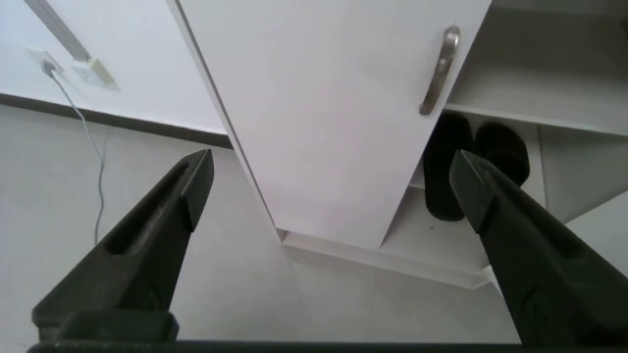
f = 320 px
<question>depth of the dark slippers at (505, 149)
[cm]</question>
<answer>57.4cm from the camera.</answer>
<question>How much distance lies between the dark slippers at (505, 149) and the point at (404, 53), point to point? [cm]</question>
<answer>Just about 40.1cm.</answer>
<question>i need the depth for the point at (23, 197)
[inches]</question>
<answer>Depth: 41.7in.</answer>
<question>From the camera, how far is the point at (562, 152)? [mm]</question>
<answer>544mm.</answer>
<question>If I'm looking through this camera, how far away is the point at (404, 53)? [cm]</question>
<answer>Estimated at 28.4cm.</answer>
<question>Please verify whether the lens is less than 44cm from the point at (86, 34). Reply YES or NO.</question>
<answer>NO</answer>
